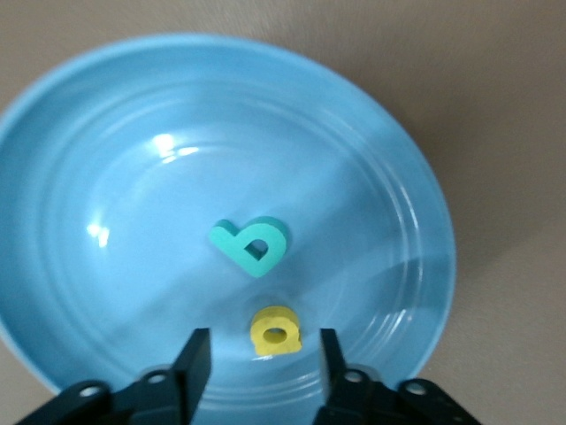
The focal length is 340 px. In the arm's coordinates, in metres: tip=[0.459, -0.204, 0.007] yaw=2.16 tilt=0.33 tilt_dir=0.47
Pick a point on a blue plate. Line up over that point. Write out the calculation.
Blue plate: at (152, 139)
Spot straight below the gripper: (265, 339)
Offset right in the image ≈ -0.042 m
Offset up in the image ≈ 0.097 m
Image right, in the arm's axes = (cos(yaw), sin(yaw)) = (cos(2.16), sin(2.16)) = (-0.556, 0.831)
Image up, in the arm's axes = (-sin(yaw), cos(yaw)) = (-0.831, -0.556)
Move = offset right × image right + offset up × image up = -0.042 × (-0.556, 0.831) + 0.097 × (-0.831, -0.556) = (-0.057, -0.089) m
Goal = tip + move = (0.459, -0.204) + (-0.057, -0.089) = (0.402, -0.293) m
Distance to move = √((-0.057)² + (-0.089)²) = 0.106 m
Lined up to begin with (within 0.02 m)? 0.106 ≥ 0.02, so no
